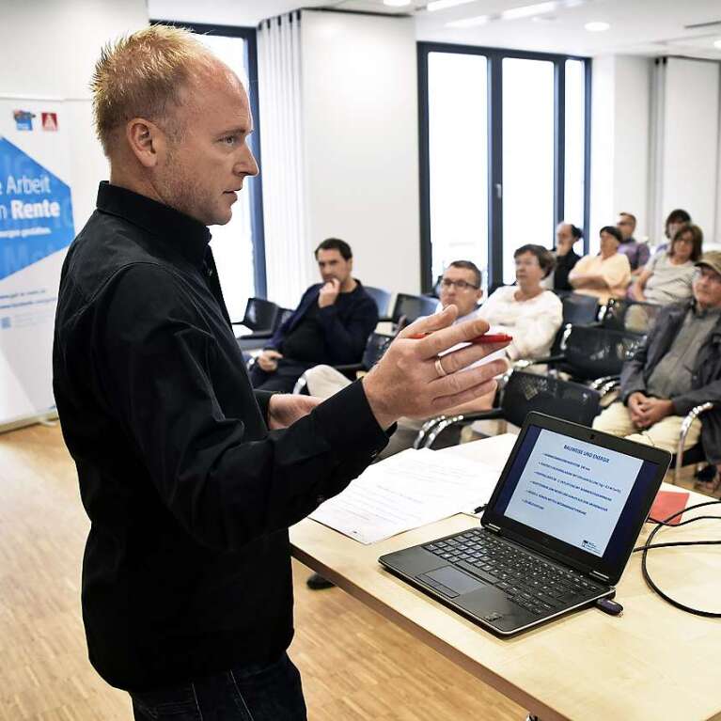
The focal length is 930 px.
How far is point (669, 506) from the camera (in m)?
2.020
